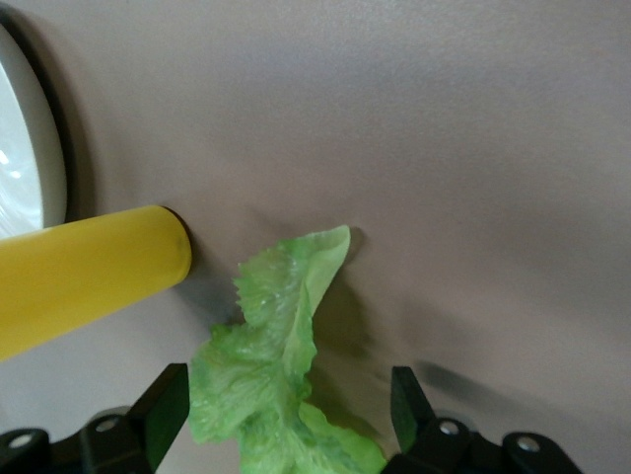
<question>If you scanned the image starting at its right edge, which would you reach last, the limp lettuce leaf or the yellow squeeze bottle at pixel (71, 274)?
A) the limp lettuce leaf
B) the yellow squeeze bottle</question>
<answer>B) the yellow squeeze bottle</answer>
<question>In this frame rotated by 180 degrees, is the limp lettuce leaf to the left or right of the yellow squeeze bottle at pixel (71, 274)?
A) left
B) right</question>
<answer>A) left</answer>
